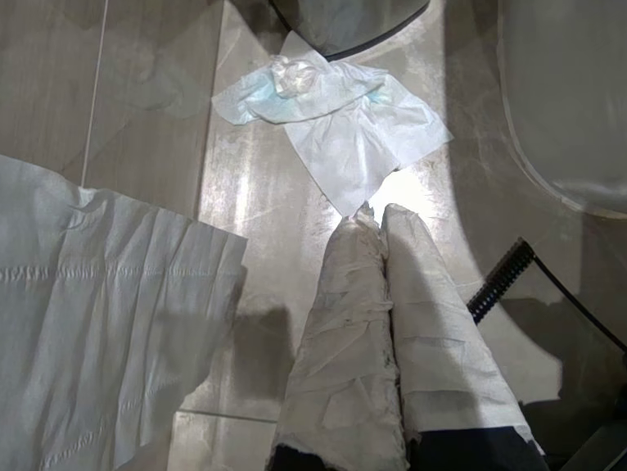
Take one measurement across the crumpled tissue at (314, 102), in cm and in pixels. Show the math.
Actual size ≈ 19.7 cm
Edge pixels: (267, 64), (397, 169)
Apparent size = √((397 - 267)² + (169 - 64)²) = 167 px
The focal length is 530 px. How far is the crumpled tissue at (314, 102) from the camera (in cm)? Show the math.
Distance from the camera = focal length × actual size / apparent size = 530 × 19.7 / 167 = 62.5 cm
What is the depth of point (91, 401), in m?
0.166
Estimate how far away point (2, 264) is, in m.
0.112
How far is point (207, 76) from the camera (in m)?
0.616
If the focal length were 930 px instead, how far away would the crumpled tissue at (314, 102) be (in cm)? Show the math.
Distance from the camera = focal length × actual size / apparent size = 930 × 19.7 / 167 = 109.7 cm
